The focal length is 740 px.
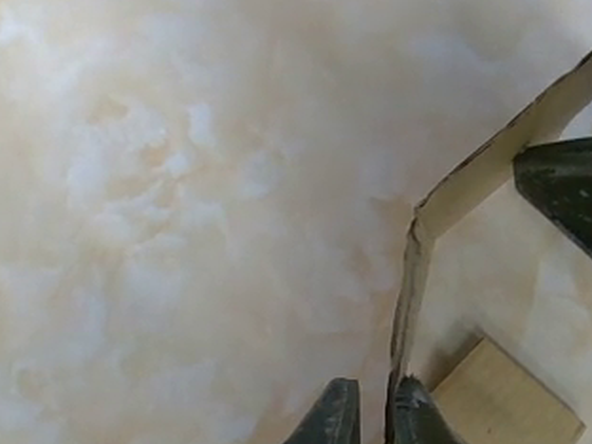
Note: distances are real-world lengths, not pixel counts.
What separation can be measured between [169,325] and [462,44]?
0.393 feet

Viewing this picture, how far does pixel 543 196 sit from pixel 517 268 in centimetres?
5.9

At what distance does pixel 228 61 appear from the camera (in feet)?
0.736

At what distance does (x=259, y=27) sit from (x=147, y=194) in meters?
0.058

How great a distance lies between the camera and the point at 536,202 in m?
0.169

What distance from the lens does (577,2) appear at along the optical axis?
219 millimetres

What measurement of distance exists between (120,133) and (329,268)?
0.237ft

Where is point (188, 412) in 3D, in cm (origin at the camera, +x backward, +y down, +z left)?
(-22.3, 5.8, 3.2)

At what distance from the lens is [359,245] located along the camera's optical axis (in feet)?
0.725

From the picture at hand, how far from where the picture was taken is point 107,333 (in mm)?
225

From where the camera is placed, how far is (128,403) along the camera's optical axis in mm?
224

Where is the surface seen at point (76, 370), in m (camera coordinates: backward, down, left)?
(-0.225, 0.045, 0.065)

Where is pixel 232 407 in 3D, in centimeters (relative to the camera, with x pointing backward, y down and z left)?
(-22.2, 5.6, 1.9)

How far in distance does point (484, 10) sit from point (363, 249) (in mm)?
79

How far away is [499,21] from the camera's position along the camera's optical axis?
0.721 ft

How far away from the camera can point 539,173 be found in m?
0.158

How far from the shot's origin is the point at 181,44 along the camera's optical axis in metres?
0.225

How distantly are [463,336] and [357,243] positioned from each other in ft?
0.140
